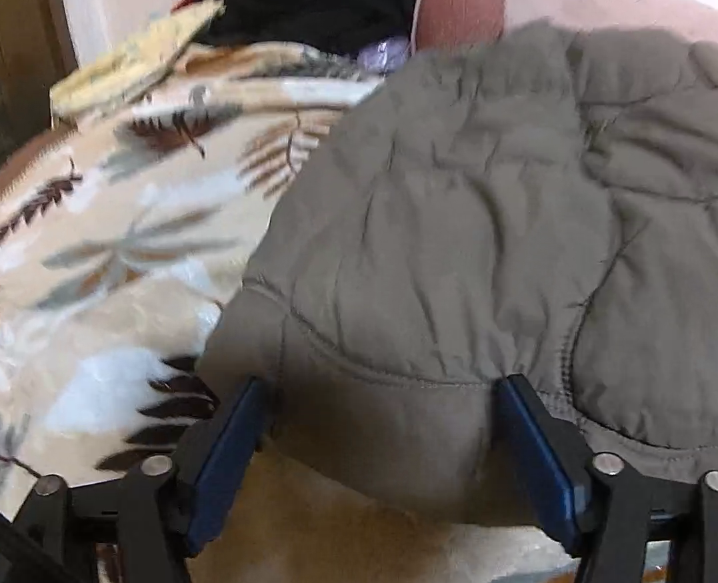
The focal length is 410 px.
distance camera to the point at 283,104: 38.1 cm
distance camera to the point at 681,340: 9.2 cm
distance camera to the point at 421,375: 11.0 cm
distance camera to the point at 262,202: 29.8 cm
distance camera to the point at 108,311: 17.7 cm
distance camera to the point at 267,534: 14.4 cm
